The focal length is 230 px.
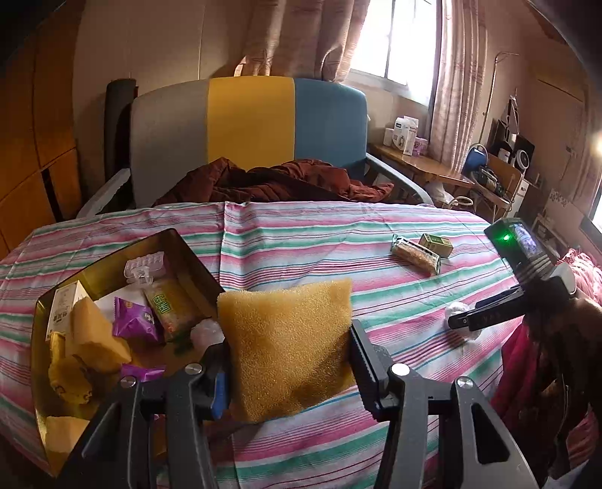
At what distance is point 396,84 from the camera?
3.542 ft

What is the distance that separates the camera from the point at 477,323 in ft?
0.687

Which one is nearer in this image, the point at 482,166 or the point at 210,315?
the point at 210,315

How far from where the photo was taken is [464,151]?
1.223 m

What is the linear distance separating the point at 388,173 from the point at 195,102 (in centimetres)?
87.8

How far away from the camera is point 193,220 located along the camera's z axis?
418mm

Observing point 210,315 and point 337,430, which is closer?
point 337,430

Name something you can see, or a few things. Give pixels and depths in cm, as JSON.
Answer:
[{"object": "yellow sponge", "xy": [286, 346], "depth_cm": 9.3}, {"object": "dark red garment", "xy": [271, 182], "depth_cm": 59.4}, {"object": "gold tin box", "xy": [196, 263], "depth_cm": 26.2}, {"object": "chair", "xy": [248, 135], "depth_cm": 84.7}]

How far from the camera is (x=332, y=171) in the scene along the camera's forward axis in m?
0.633

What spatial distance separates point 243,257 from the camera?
1.196 ft

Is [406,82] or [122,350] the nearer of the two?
[122,350]

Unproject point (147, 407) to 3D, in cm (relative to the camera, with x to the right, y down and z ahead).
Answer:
(-5.3, 5.1, 5.8)

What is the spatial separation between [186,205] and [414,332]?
0.507m

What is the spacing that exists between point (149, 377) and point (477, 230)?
832mm

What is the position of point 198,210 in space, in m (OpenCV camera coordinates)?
(-0.206, -0.111, 0.451)

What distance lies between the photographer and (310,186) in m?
0.592

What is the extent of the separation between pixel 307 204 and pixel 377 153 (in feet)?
3.127

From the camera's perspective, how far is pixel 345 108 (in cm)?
88.8
